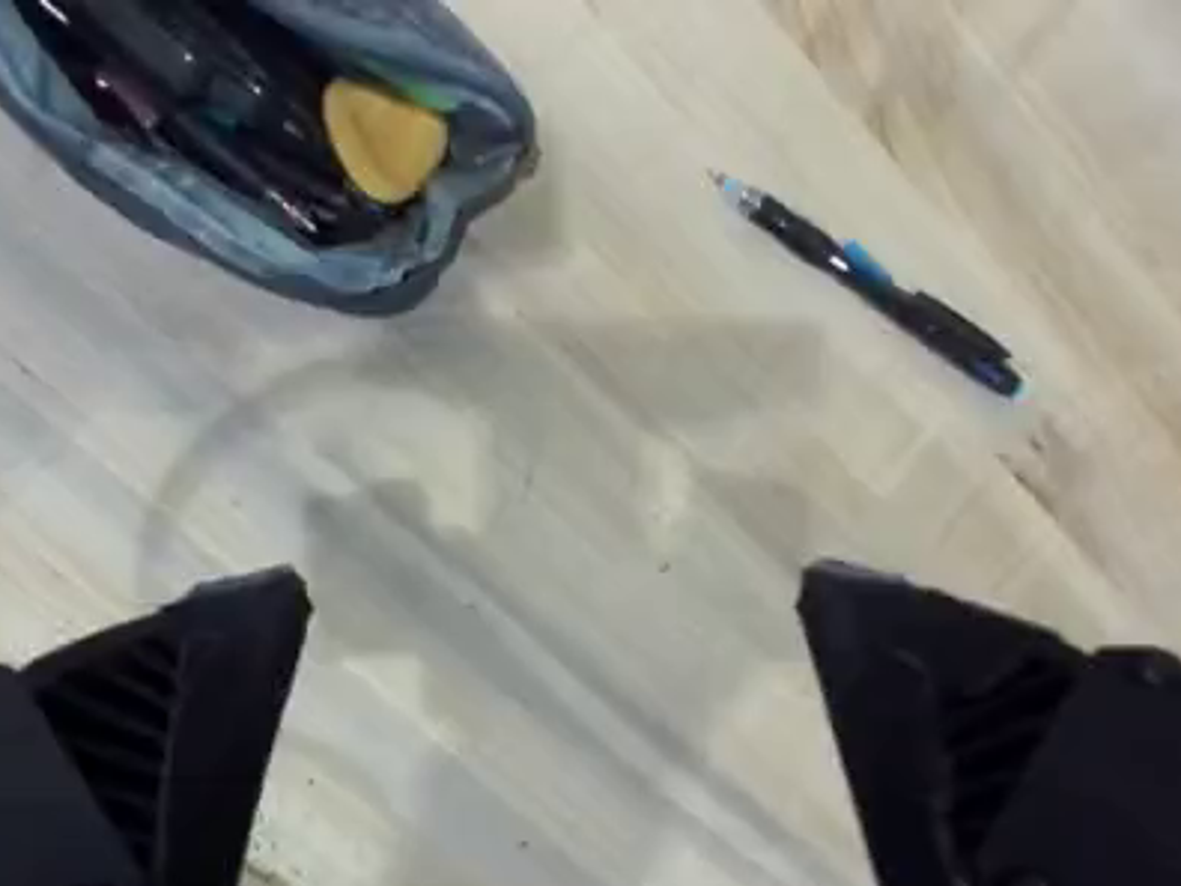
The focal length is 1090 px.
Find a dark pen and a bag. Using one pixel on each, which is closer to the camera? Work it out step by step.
Dark pen: pixel (914, 311), depth: about 41.4 cm
Bag: pixel (198, 210), depth: about 30.2 cm
Depths: 30.2 < 41.4
Closer: bag
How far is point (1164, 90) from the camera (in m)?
0.414
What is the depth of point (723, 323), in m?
0.411
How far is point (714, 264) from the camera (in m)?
0.406
